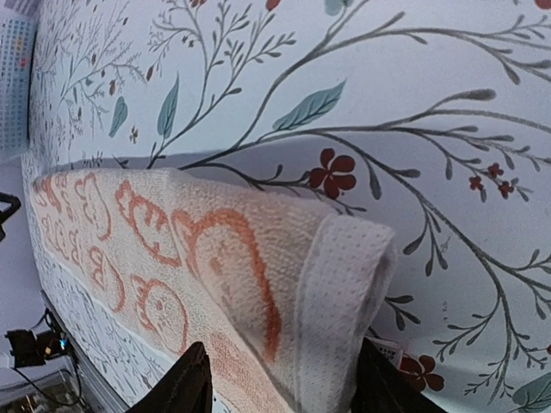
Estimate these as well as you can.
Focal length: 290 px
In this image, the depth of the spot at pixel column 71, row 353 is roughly 49 cm.
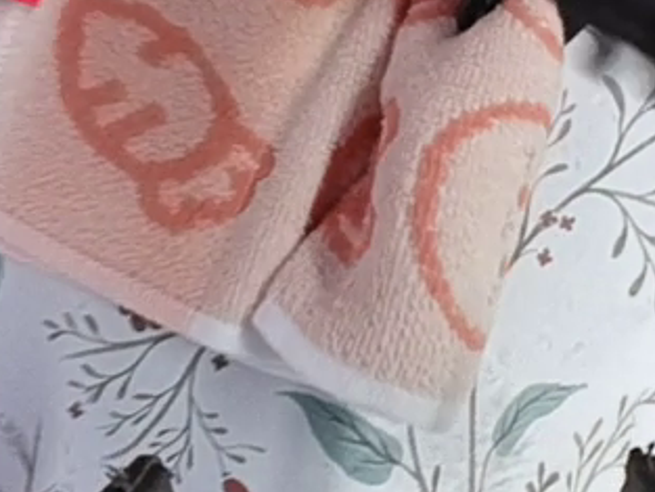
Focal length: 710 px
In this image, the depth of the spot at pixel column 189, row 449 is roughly 17 cm.
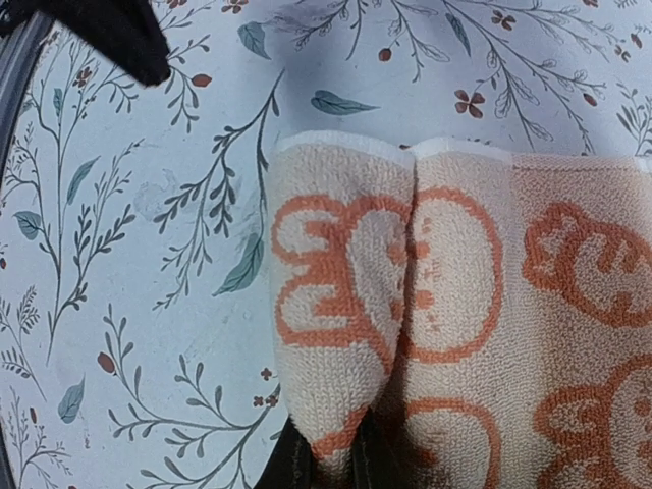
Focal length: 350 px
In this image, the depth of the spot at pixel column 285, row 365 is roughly 8 cm.
